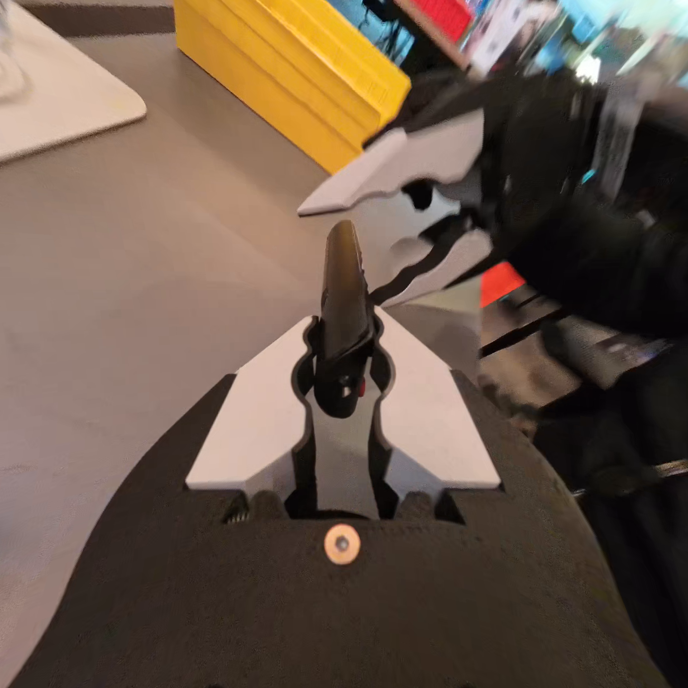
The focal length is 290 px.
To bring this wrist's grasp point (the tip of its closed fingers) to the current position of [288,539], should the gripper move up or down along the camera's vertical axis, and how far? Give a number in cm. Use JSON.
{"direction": "down", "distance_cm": 4.9}

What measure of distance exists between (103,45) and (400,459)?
499mm

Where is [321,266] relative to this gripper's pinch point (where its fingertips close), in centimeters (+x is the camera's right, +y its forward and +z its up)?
(-2.5, 16.6, 6.9)

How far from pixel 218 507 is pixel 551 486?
70mm

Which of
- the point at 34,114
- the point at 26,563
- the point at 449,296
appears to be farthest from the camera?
the point at 449,296

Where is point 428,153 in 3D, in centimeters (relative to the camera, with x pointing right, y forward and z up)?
(4.3, 14.5, 9.6)

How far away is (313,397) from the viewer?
23.9 cm

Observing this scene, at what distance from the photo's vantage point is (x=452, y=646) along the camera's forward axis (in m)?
0.04

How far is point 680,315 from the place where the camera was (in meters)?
0.30

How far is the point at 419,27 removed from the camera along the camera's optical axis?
1.29m

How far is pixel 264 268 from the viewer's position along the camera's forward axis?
0.909 feet

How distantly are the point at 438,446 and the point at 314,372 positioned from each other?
0.180ft

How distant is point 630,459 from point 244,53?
586 millimetres

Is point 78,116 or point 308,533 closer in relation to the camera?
point 308,533

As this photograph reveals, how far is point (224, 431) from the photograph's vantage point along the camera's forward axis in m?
0.07

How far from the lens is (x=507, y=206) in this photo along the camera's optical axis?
0.17 meters

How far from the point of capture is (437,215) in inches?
20.96

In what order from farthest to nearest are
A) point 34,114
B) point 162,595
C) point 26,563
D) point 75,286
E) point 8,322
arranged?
point 34,114, point 75,286, point 8,322, point 26,563, point 162,595

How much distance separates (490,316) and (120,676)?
2.28 meters

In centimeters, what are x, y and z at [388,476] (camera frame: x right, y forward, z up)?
(1.1, 7.2, -3.3)

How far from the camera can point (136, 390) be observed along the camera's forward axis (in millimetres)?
181

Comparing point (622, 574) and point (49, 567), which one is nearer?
point (49, 567)

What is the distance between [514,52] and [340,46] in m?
1.70

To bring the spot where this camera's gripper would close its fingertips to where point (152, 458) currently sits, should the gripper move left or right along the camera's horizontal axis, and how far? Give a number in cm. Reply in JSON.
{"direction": "left", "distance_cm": 4.5}

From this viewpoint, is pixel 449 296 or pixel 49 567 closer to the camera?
pixel 49 567

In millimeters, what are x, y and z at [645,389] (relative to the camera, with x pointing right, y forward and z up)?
(291, 279, -44)

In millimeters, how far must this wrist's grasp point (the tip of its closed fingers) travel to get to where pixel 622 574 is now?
307
